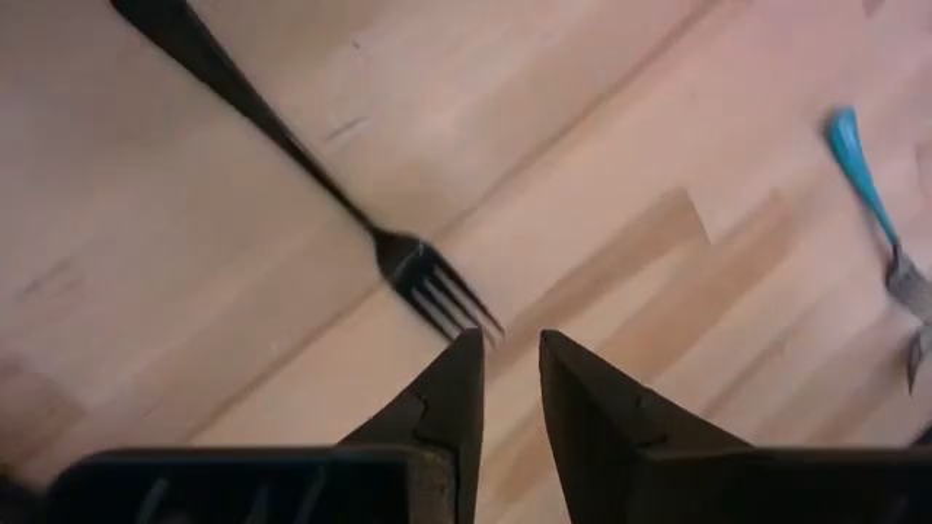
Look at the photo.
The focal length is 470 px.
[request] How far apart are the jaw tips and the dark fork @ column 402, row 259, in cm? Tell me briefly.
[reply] Close to 9.1 cm.
